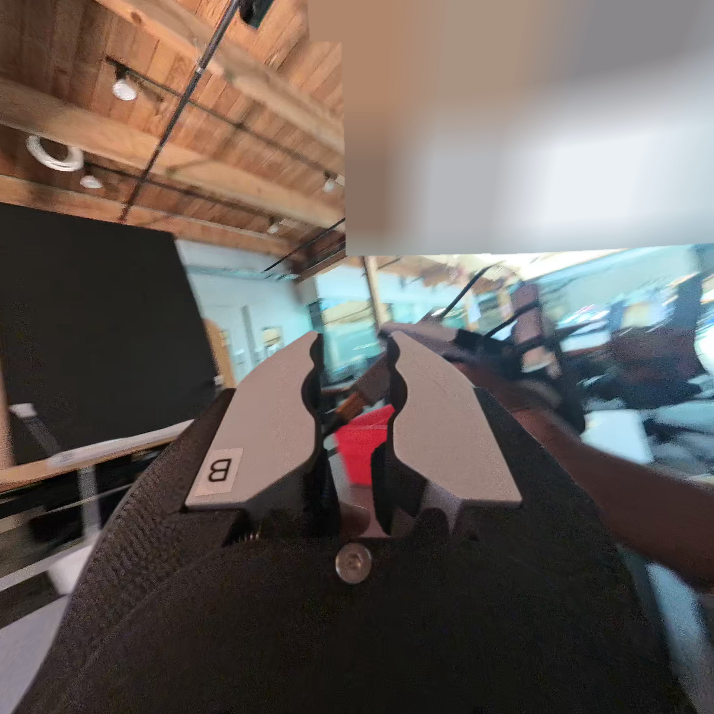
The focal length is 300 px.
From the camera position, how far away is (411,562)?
0.162 feet

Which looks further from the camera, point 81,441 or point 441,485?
point 81,441

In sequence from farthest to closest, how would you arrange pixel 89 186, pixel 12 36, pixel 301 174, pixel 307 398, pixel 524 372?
pixel 301 174
pixel 89 186
pixel 12 36
pixel 524 372
pixel 307 398

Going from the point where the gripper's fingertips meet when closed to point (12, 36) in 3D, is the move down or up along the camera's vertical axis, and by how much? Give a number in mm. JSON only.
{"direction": "up", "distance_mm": 2068}

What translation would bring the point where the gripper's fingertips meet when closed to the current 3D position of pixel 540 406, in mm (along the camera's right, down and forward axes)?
(137, 47, 80)

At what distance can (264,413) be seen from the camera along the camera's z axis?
0.084 metres

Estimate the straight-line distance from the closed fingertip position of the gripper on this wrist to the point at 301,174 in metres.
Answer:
4.468

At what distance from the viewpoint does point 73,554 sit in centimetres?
46.4

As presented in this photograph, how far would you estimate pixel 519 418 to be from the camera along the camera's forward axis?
0.242 m

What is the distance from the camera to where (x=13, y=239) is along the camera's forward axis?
1.566ft

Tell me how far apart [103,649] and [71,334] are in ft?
1.962

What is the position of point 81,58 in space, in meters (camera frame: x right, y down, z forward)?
(-1.962, -2.129, 2.137)

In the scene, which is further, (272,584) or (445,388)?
(445,388)

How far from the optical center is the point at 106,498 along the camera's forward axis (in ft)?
4.719

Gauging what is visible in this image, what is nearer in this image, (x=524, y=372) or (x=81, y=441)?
(x=524, y=372)

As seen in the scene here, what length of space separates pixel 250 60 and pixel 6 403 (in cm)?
309.8

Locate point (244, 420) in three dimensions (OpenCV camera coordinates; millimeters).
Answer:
(-31, 17, 82)

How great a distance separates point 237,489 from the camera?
6.5 centimetres

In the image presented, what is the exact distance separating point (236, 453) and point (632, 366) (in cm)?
225.0

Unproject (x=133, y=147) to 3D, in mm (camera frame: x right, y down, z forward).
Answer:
(-2023, -1902, 2714)

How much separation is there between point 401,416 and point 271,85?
3.376 metres

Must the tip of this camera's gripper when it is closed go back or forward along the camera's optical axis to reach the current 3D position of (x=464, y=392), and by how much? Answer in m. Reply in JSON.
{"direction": "back", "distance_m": 0.053}

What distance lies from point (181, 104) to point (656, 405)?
12.010 feet

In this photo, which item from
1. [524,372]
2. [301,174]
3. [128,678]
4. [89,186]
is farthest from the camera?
[301,174]

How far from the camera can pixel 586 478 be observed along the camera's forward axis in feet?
0.720

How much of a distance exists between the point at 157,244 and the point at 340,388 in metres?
2.273

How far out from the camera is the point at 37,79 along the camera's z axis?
2208 millimetres
